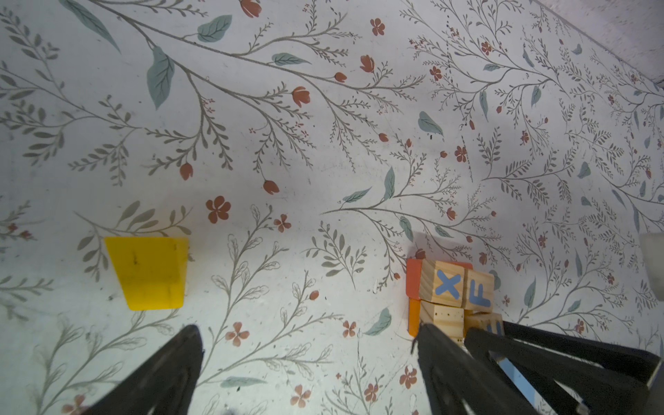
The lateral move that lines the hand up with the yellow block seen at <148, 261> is 8.2 cm left.
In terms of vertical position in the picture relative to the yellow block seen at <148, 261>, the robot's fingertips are further down.
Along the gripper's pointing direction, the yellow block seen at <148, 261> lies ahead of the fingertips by 3.4 cm.
